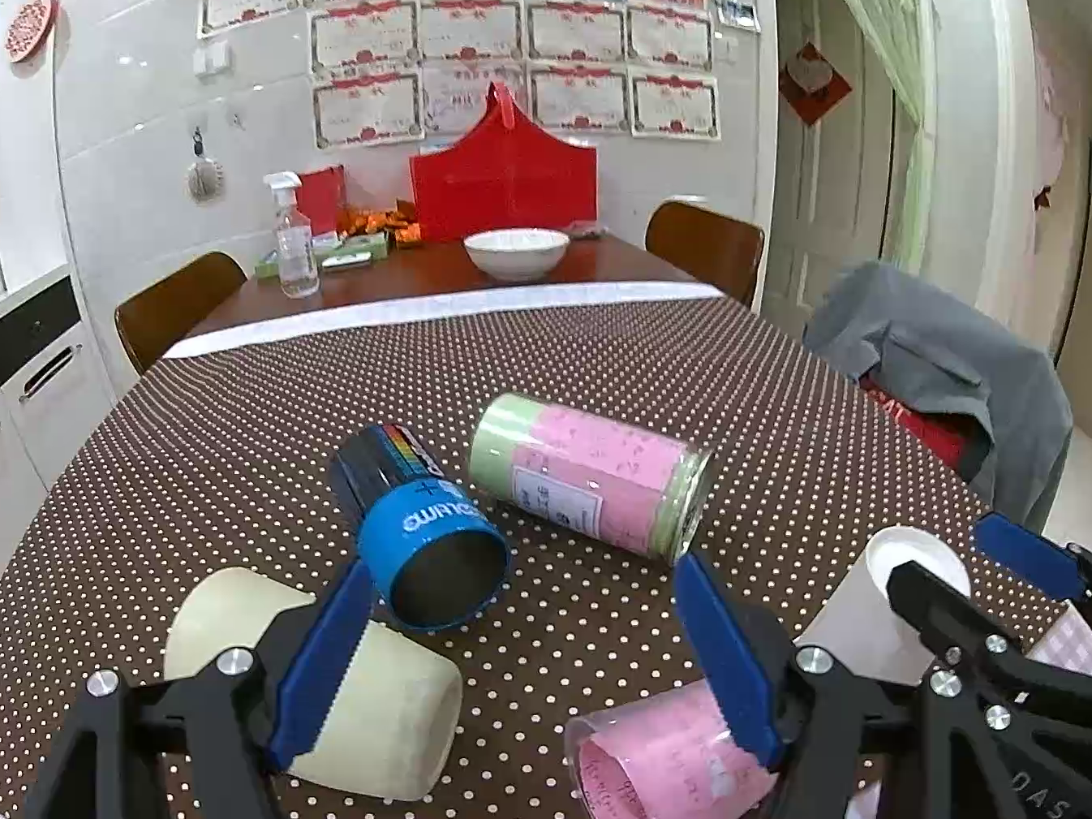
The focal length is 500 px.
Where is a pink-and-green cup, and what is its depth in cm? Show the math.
Pixel: (591, 476)
Endpoints: (569, 529), (605, 418)
Span in the image = sqrt((605 - 569)^2 + (529 - 418)^2) = 117 px
Physical span ≈ 6.5 cm
Depth = focal length * physical span / span in the image = 500 * 6.5 / 117 = 27.8 cm
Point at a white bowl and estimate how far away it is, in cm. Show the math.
Pixel: (515, 253)
Endpoints: (468, 255), (564, 255)
Span in the image = 564 - 468 = 96 px
Physical span ≈ 15.0 cm
Depth = focal length * physical span / span in the image = 500 * 15.0 / 96 = 78.1 cm
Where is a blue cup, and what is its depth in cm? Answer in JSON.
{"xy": [428, 529], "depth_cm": 21.7}
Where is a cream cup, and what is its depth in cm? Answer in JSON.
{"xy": [387, 714], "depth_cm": 14.3}
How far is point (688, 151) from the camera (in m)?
1.213
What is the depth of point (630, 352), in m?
0.510
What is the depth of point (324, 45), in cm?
89.9
